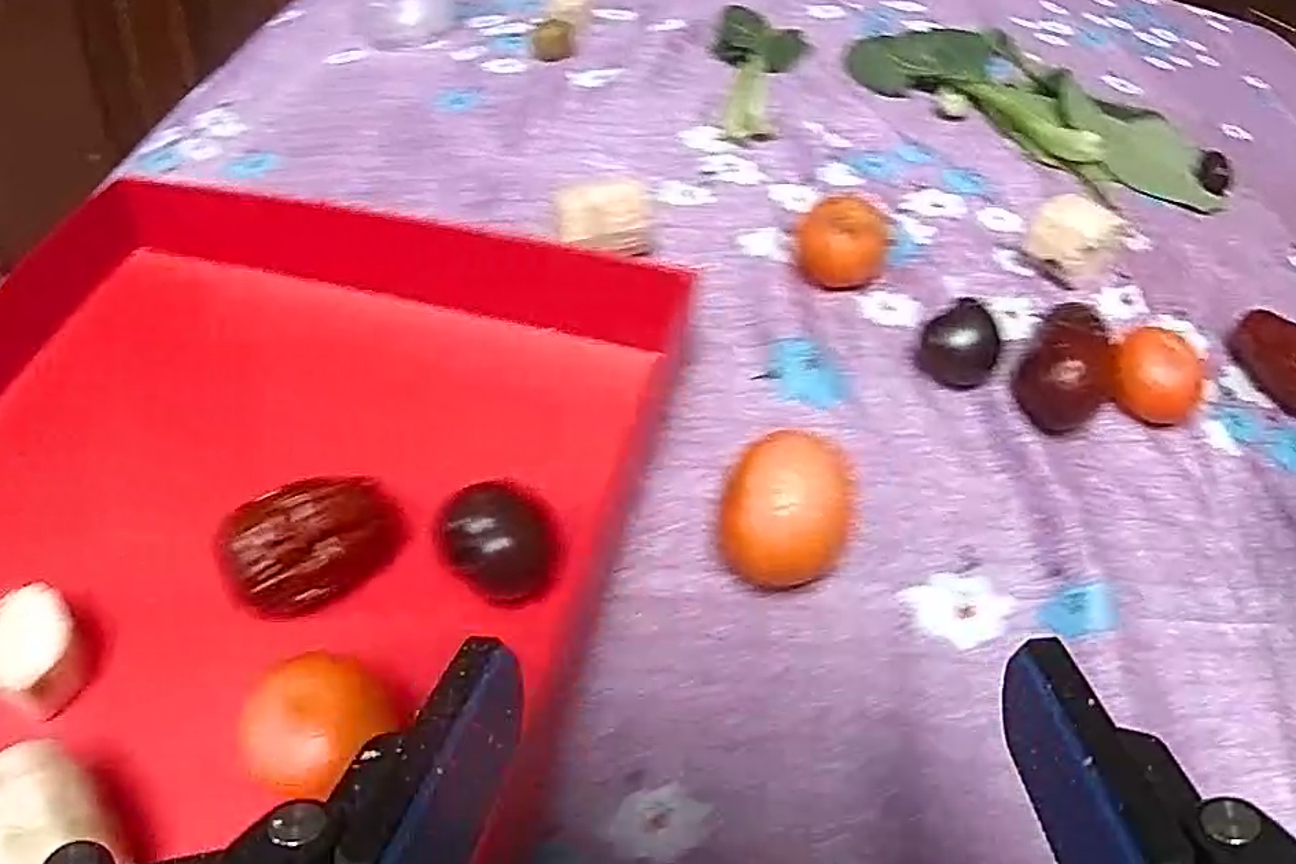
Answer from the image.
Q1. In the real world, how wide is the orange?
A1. The orange: about 3.1cm.

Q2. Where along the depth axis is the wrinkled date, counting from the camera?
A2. Somewhere near 17.3cm.

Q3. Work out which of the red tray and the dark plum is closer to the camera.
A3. The dark plum, by the look of it.

